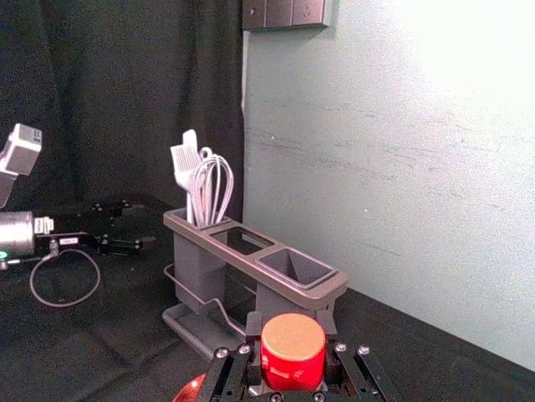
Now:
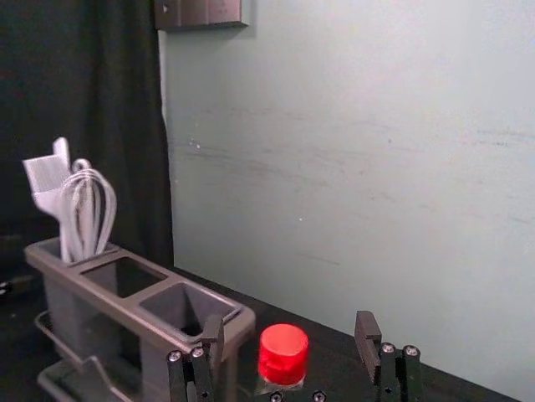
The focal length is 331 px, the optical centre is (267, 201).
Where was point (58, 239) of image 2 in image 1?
[184, 209]
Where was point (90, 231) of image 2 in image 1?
[209, 205]
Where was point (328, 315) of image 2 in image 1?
[385, 303]
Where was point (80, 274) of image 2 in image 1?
[209, 235]
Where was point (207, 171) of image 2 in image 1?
[279, 160]
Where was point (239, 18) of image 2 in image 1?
[321, 20]
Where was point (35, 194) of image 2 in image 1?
[176, 173]
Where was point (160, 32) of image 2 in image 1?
[245, 32]
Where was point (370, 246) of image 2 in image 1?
[434, 241]
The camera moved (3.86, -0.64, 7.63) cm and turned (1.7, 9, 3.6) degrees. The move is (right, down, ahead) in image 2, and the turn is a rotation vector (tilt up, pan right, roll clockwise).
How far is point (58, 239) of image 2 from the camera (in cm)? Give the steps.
Match in image 1: (184, 209)
Lens distortion: small
Corrected for the turn = (184, 209) rotated by (-1.7, -9, -3.6) degrees = (127, 227)
Shift in x = 127 - 58 = 69 px
Pixels from centre = 127 - 267 = -140 px
Depth = (focal length · move right - pixels from centre · move ahead) / shift = (331 · 3.86 - (-140) · 7.63) / 69 = (1277.66 - (-1068.2)) / 69 = 2345.86 / 69 = 34.0 cm
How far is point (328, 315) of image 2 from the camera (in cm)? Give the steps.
Match in image 1: (385, 303)
Lens distortion: small
Corrected for the turn = (385, 303) rotated by (-1.7, -9, -3.6) degrees = (336, 303)
Shift in y = 303 - 315 = -12 px
Pixels from centre = 303 - 201 = 102 px
Depth = (focal length · move down - pixels from centre · move ahead) / shift = (331 · (-0.64) - 102 · 7.63) / (-12) = (-211.84 - 778.26) / (-12) = -990.1 / (-12) = 82.5 cm
